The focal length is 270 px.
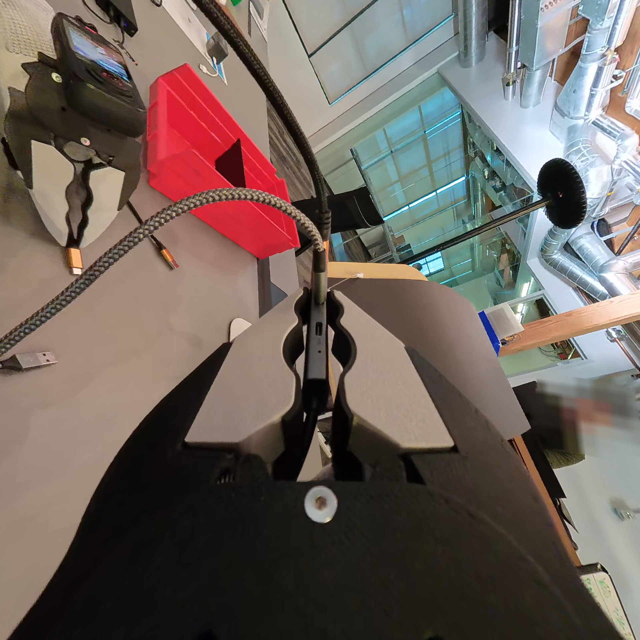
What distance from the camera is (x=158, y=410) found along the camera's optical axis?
2.80 inches

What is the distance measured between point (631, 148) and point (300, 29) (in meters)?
4.162

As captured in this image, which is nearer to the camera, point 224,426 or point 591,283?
point 224,426

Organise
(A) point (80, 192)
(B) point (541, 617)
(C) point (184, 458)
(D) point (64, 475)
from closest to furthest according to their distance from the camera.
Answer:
(B) point (541, 617) → (C) point (184, 458) → (D) point (64, 475) → (A) point (80, 192)

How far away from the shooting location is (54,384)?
233 millimetres

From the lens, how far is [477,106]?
3477 millimetres

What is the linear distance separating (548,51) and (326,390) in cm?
424.6

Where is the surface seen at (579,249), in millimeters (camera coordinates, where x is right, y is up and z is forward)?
(2781, 753, 2881)

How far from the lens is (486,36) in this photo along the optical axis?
11.617 ft

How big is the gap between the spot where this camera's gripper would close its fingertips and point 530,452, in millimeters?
1629

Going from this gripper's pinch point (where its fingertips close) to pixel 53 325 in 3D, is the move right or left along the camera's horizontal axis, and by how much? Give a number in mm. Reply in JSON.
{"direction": "left", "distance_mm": 246}

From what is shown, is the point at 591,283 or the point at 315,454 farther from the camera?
the point at 591,283

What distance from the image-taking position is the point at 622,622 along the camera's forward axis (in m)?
0.873

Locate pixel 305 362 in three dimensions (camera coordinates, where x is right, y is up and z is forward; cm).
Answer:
(-0.5, -1.5, 9.5)

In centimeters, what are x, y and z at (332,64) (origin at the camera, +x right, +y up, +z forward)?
(19.1, 390.0, 410.4)

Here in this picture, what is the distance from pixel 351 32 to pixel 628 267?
4.537m

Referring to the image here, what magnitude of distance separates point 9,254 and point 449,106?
6288 mm

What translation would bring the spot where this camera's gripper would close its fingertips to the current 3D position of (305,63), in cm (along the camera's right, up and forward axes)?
(-22.3, 384.4, 388.7)

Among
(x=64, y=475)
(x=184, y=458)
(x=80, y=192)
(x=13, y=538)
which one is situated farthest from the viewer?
(x=80, y=192)

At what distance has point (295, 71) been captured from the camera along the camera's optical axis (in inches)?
161.52

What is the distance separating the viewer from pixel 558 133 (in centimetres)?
274.0

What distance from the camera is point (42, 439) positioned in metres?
0.215

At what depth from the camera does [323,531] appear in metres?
0.046

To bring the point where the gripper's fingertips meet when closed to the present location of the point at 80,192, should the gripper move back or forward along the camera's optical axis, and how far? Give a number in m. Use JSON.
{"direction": "forward", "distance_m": 0.161}

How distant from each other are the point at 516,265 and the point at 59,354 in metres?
5.686

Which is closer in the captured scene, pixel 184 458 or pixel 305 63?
pixel 184 458

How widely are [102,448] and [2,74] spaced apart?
317 millimetres
